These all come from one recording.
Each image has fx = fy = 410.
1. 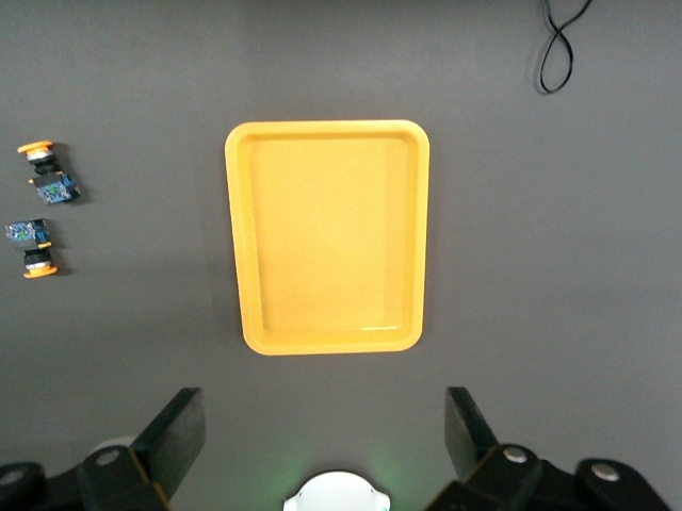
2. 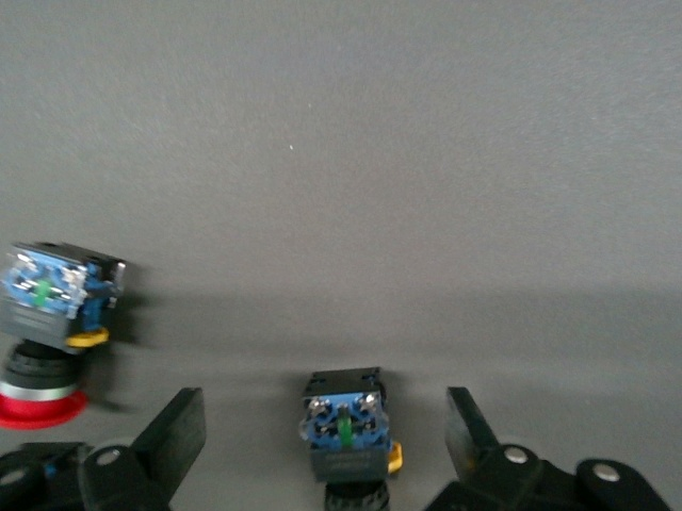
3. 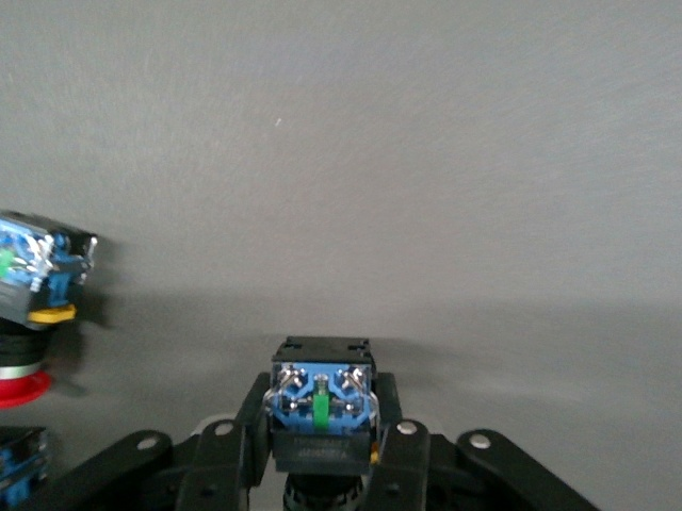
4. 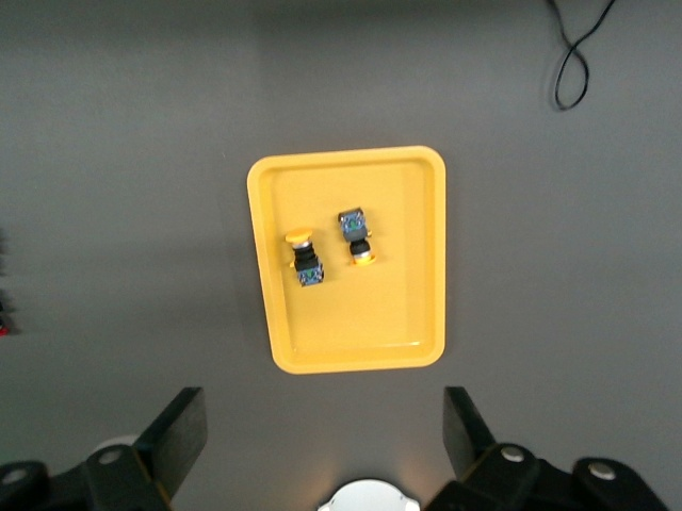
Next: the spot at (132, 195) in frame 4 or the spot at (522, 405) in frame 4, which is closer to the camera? the spot at (132, 195) in frame 4
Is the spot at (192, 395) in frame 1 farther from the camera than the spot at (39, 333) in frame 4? no
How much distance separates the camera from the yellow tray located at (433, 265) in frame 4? 599 millimeters
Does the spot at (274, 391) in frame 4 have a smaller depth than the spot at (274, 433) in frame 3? no
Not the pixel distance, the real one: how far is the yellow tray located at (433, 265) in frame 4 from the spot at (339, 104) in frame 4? 260 millimeters
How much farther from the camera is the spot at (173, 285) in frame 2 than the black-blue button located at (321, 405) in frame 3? 66 millimeters
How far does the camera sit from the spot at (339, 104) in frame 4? 550 millimeters
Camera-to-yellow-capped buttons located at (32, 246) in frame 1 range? 563 millimeters
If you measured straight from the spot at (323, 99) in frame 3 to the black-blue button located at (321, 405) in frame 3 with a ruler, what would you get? 124 millimeters
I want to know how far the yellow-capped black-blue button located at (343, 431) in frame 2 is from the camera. 171 millimeters
